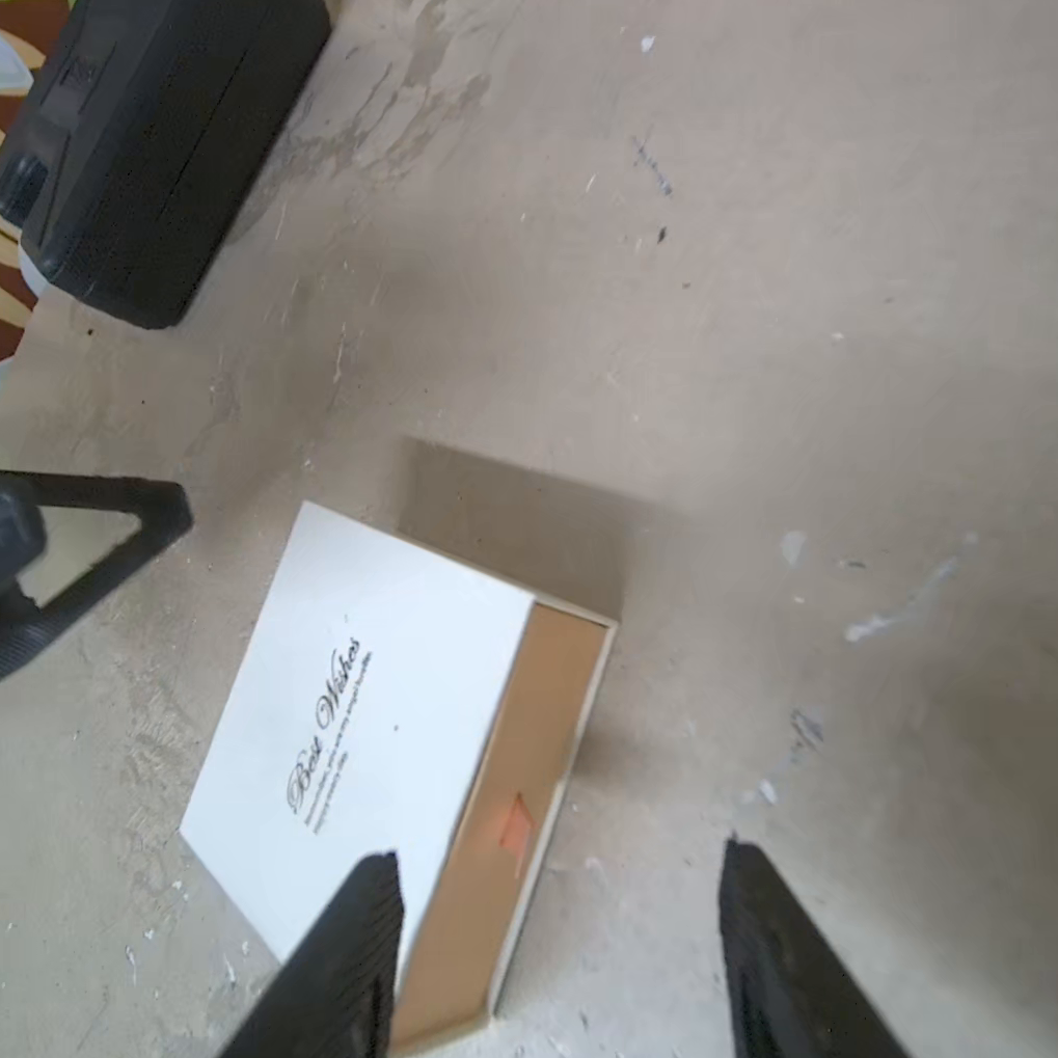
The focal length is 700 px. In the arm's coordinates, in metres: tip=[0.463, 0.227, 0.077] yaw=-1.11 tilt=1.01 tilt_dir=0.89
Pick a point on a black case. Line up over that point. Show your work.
Black case: at (173, 74)
Going straight down, the gripper lands at: (726, 873)
Offset right in the image ≈ -0.216 m
Offset up in the image ≈ 0.306 m
Image right, in the arm's axes = (cos(yaw), sin(yaw)) = (cos(-1.11), sin(-1.11)) = (0.445, -0.896)
Image up, in the arm's axes = (-sin(yaw), cos(yaw)) = (0.896, 0.445)
Move = offset right × image right + offset up × image up = -0.216 × (0.445, -0.896) + 0.306 × (0.896, 0.445) = (0.178, 0.330) m
New position = tip + move = (0.463, 0.227) + (0.178, 0.330) = (0.641, 0.557) m
Length of the move = √(0.178² + 0.330²) = 0.375 m
Lined up already (within 0.02 m)? 0.375 ≥ 0.02, so no
